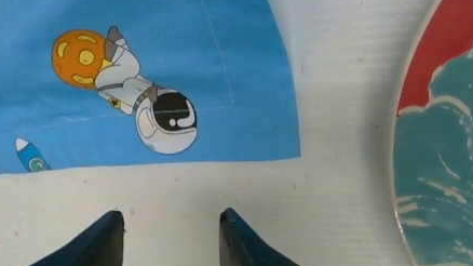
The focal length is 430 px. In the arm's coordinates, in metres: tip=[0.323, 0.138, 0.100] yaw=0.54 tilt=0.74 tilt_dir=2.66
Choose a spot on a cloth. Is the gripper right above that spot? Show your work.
Cloth: at (22, 36)
Where the gripper would land: (237, 167)
Error right in the image: about -0.118 m
Error up in the image: about 0.065 m
Image right, in the arm's axes = (cos(yaw), sin(yaw)) = (cos(0.54), sin(0.54)) = (0.858, 0.514)
Image up, in the arm's axes = (-sin(yaw), cos(yaw)) = (-0.514, 0.858)
Move = error right * image right + error up * image up = -0.118 * (0.858, 0.514) + 0.065 * (-0.514, 0.858) = (-0.135, -0.005) m
Goal = tip + move = (0.323, 0.138) + (-0.135, -0.005) = (0.188, 0.133) m
Length of the move = sqrt((-0.135)^2 + (-0.005)^2) = 0.135 m
Lined up (within 0.02 m)? 0.135 >= 0.02, so no
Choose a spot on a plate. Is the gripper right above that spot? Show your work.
Plate: at (460, 122)
Where the gripper would land: (237, 167)
Error right in the image: about 0.090 m
Error up in the image: about 0.029 m
Image right, in the arm's axes = (cos(yaw), sin(yaw)) = (cos(0.54), sin(0.54)) = (0.858, 0.514)
Image up, in the arm's axes = (-sin(yaw), cos(yaw)) = (-0.514, 0.858)
Move = error right * image right + error up * image up = 0.090 * (0.858, 0.514) + 0.029 * (-0.514, 0.858) = (0.062, 0.071) m
Goal = tip + move = (0.323, 0.138) + (0.062, 0.071) = (0.385, 0.209) m
Length of the move = sqrt(0.062^2 + 0.071^2) = 0.094 m
Lined up (within 0.02 m)? 0.094 >= 0.02, so no
